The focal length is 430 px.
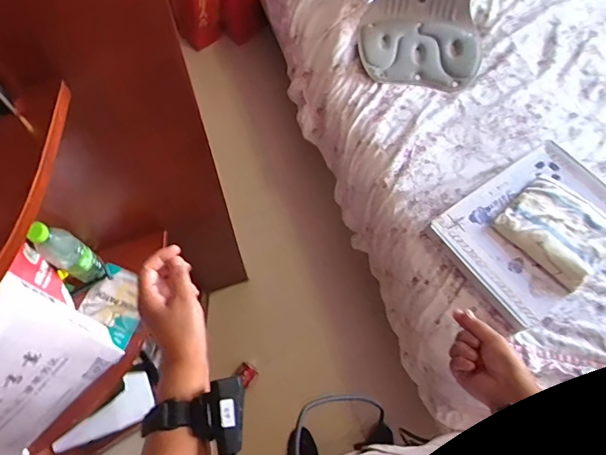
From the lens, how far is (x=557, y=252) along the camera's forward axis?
1009 mm

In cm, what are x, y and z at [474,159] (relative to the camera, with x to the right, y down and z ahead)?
(45.3, -18.0, 118.1)

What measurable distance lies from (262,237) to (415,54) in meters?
1.01

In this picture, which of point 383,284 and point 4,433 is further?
point 383,284

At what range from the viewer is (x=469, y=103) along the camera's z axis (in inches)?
49.45

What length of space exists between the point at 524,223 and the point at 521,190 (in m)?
0.11

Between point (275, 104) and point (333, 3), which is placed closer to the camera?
point (333, 3)

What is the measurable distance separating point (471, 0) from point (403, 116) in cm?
53.6

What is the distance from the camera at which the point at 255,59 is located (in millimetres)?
1906

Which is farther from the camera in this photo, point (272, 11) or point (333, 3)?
point (272, 11)

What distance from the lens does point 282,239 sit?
6.583 ft

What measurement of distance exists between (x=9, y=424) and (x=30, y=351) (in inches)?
5.55

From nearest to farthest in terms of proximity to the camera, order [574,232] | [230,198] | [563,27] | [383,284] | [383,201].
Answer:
[574,232] → [383,201] → [383,284] → [563,27] → [230,198]

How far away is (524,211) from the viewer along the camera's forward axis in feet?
3.45

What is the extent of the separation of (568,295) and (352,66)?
81.0cm

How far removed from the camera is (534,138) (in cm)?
121.7

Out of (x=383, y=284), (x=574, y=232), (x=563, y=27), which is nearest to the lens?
(x=574, y=232)

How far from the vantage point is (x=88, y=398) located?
1.06 m

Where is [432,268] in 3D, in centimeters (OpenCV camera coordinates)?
(31.5, 10.1, 108.5)

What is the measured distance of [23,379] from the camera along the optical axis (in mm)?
630

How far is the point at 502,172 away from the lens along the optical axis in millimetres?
1144

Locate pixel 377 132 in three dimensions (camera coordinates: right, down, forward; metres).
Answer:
(0.202, -0.260, 1.197)

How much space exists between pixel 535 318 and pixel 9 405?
103.0 centimetres
